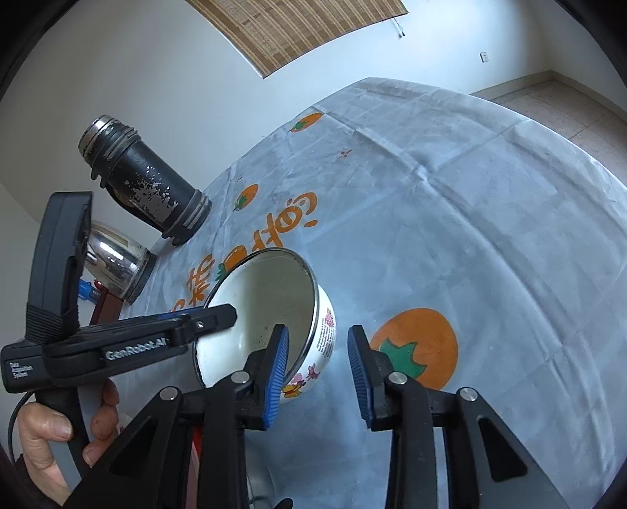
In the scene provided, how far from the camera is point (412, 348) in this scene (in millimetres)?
125

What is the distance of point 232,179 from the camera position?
484mm

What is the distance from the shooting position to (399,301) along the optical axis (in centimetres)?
14.5

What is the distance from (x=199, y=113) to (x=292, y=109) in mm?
645

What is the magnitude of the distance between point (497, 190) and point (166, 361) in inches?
15.77

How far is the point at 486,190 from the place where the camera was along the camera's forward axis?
143mm

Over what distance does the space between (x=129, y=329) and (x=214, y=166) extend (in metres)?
1.78

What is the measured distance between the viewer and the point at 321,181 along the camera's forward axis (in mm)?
268

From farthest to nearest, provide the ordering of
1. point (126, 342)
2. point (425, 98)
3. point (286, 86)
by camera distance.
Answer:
point (286, 86), point (425, 98), point (126, 342)

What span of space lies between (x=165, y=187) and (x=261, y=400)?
1.470 ft

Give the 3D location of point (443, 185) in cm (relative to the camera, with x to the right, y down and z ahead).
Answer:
(10.6, -7.0, 17.0)

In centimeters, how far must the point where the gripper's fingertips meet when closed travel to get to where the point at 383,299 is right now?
5.1

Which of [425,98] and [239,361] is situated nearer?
[239,361]

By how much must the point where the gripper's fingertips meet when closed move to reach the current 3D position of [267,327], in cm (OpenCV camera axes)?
(-3.4, 0.4, 3.3)

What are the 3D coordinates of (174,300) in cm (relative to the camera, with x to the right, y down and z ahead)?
(-22.1, 4.9, 33.0)

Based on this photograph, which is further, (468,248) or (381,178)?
(381,178)

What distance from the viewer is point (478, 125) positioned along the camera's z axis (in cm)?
17.9

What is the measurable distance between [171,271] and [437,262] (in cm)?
44.5

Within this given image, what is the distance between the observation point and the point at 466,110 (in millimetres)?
199

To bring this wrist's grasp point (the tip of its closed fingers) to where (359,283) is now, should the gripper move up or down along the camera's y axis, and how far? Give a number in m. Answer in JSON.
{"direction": "up", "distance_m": 0.026}

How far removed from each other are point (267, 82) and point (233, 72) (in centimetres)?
24.0

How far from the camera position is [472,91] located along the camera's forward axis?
1.29 m

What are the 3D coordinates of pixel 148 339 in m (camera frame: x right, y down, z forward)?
(-0.079, 0.033, 0.090)

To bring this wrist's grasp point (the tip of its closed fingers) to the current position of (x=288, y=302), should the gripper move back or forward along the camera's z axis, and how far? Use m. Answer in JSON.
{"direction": "forward", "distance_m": 0.020}

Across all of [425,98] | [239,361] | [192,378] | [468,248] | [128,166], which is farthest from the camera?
[128,166]

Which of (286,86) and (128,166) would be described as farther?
(286,86)

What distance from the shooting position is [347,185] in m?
0.24
